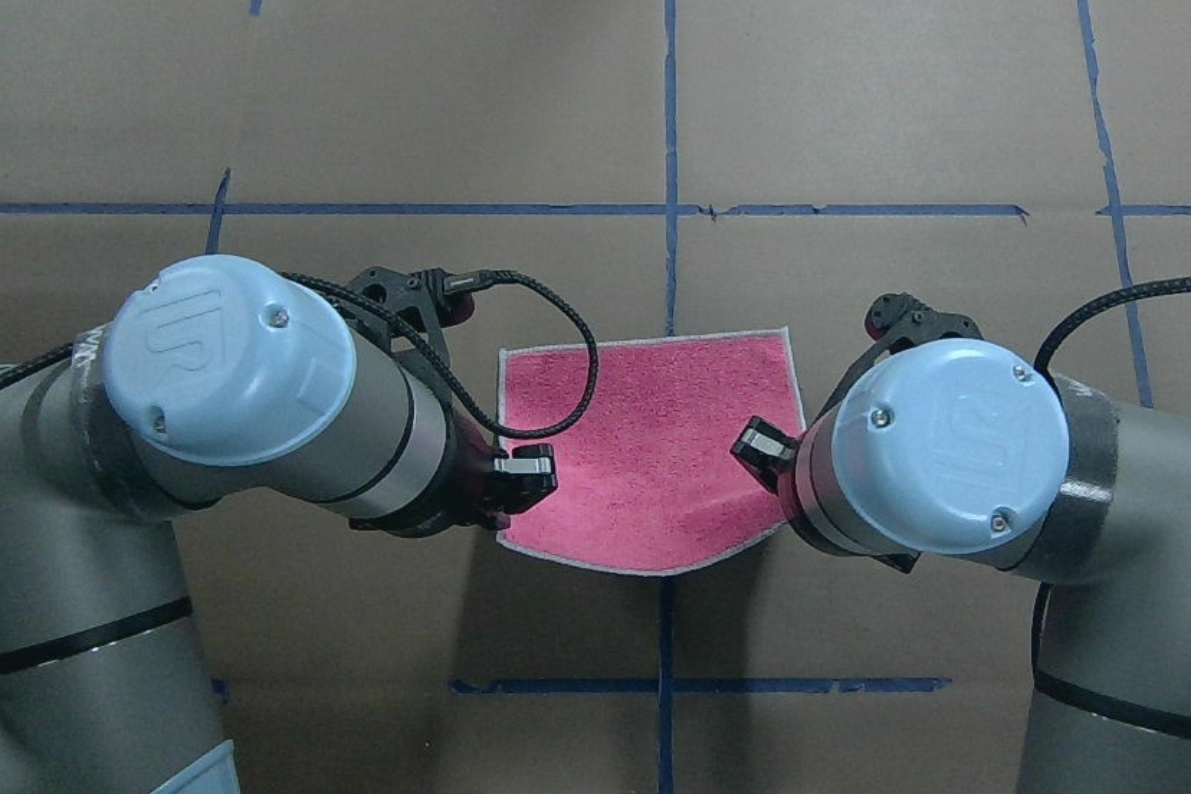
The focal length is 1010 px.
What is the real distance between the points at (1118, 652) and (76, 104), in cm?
97.6
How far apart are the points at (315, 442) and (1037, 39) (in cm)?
82.1
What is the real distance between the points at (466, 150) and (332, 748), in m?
0.510
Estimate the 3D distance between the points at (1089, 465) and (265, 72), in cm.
84.0
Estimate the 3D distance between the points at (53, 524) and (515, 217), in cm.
54.9
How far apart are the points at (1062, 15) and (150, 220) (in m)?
0.870
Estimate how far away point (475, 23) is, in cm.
97.1
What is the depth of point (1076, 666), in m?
0.383
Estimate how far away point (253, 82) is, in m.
0.938
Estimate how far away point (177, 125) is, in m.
0.929
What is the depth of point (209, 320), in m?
0.360
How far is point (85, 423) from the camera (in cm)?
37.7
